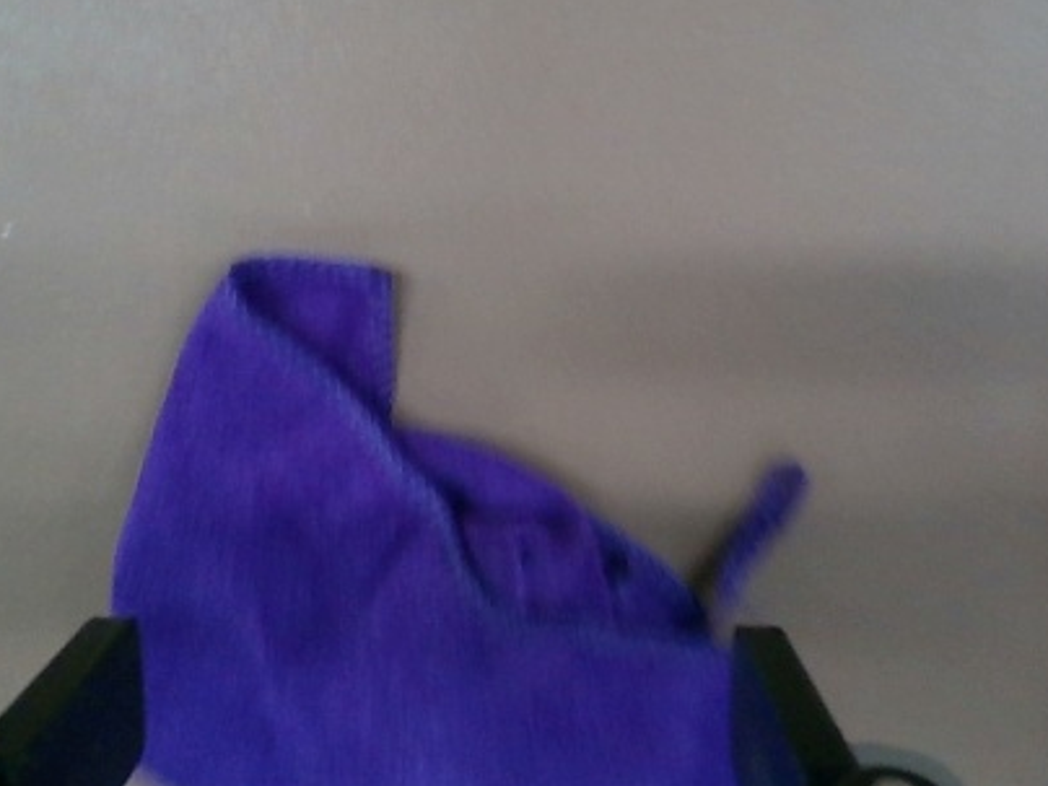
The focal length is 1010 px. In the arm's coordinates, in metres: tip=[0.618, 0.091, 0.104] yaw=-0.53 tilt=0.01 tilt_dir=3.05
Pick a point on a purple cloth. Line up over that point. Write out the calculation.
Purple cloth: pixel (421, 678)
Going straight down, the gripper lands at: (468, 471)
Gap right in the image ≈ -0.012 m
Gap up in the image ≈ -0.050 m
Image right, in the arm's axes = (cos(yaw), sin(yaw)) = (cos(-0.53), sin(-0.53)) = (0.863, -0.506)
Image up, in the arm's axes = (-sin(yaw), cos(yaw)) = (0.506, 0.863)
Move = gap right × image right + gap up × image up = -0.012 × (0.863, -0.506) + (-0.050) × (0.506, 0.863) = (-0.036, -0.037) m
Goal = tip + move = (0.618, 0.091) + (-0.036, -0.037) = (0.582, 0.054) m
Distance to move = √((-0.036)² + (-0.037)²) = 0.052 m
Lined up before the move (within 0.02 m)? 0.052 ≥ 0.02, so no
